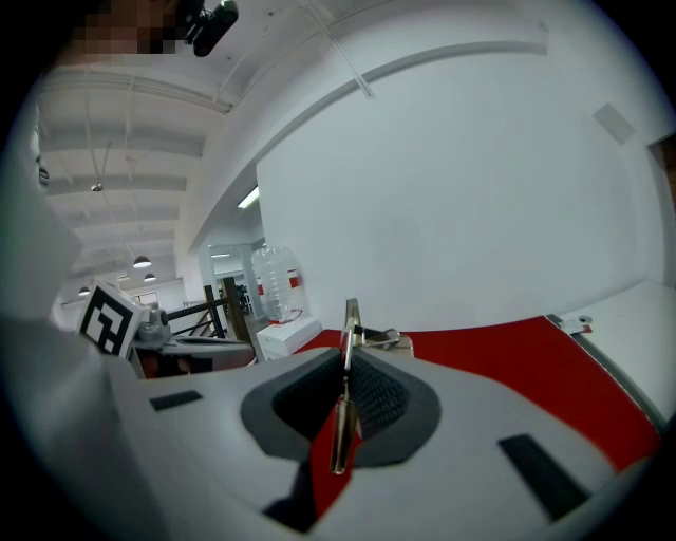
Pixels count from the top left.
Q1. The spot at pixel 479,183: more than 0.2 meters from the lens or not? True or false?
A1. true

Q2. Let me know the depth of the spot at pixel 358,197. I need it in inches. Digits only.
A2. 29.4

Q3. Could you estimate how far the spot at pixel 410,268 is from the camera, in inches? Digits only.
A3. 26.7

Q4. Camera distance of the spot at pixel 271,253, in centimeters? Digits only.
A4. 85.2

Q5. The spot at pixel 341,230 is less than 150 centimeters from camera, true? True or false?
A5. true

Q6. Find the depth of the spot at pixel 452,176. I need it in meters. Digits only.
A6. 0.528

